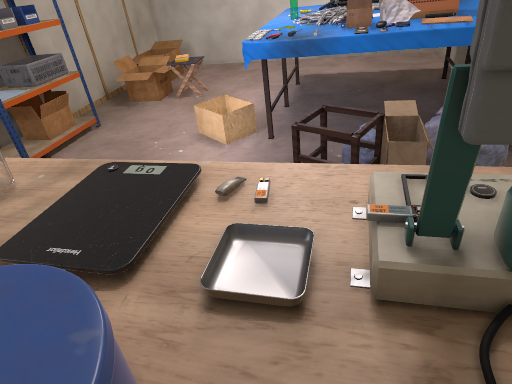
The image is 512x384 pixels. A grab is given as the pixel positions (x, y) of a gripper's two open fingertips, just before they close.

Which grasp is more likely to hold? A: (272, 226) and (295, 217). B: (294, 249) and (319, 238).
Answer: B

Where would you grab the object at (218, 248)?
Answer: [[205, 260], [233, 263]]

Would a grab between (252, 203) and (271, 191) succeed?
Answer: No

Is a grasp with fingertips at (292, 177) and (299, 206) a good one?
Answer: No

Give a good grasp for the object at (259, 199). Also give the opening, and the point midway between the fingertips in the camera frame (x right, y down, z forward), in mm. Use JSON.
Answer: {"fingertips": [[248, 192], [278, 192]], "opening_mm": 39, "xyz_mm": [10, 1, 461]}

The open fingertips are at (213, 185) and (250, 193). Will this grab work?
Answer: Yes

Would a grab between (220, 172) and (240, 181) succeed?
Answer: No

